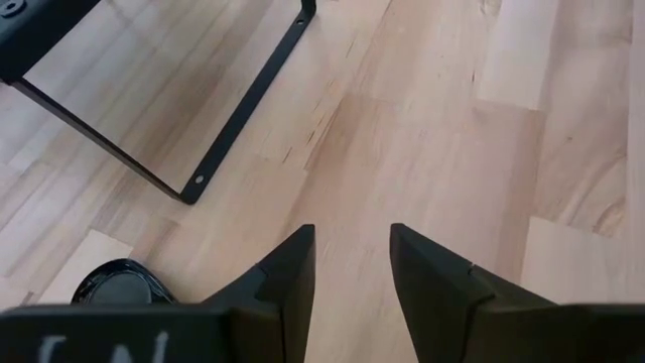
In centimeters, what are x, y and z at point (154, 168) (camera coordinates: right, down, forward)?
(-13.0, -1.2, 24.9)

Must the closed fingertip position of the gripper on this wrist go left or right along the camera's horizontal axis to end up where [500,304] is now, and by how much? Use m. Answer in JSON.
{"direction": "right", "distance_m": 0.021}

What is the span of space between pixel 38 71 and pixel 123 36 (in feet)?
0.299

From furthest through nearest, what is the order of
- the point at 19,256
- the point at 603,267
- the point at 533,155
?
1. the point at 19,256
2. the point at 533,155
3. the point at 603,267

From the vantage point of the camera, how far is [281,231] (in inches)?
8.26

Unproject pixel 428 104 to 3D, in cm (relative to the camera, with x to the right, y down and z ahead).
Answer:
(7.6, -5.9, 23.7)

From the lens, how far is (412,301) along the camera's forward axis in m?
0.084

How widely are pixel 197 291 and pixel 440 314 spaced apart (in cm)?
17.1

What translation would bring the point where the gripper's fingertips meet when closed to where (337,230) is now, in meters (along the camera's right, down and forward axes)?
(-0.003, 0.009, 0.095)

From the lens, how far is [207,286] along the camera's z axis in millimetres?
200

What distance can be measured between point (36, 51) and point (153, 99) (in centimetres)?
17.2

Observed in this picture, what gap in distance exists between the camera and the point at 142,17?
1.128 feet

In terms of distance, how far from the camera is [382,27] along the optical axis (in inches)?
11.06

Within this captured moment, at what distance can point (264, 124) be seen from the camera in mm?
252

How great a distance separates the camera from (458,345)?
63 mm

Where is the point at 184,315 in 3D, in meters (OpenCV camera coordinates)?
(-0.015, 0.014, 0.034)

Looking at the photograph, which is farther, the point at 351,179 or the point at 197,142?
the point at 197,142

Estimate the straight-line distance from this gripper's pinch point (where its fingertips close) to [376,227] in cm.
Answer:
9.5

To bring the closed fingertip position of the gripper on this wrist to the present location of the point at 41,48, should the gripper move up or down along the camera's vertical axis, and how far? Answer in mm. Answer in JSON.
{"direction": "up", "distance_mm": 70}

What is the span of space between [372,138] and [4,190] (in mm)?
297

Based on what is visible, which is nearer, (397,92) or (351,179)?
(351,179)

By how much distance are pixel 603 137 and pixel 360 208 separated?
16.1cm

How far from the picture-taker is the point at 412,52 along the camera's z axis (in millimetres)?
263

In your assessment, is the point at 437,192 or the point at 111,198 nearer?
the point at 437,192

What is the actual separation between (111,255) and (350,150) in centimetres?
17.9

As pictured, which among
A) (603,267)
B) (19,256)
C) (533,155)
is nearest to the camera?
(603,267)

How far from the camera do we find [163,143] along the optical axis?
0.849ft
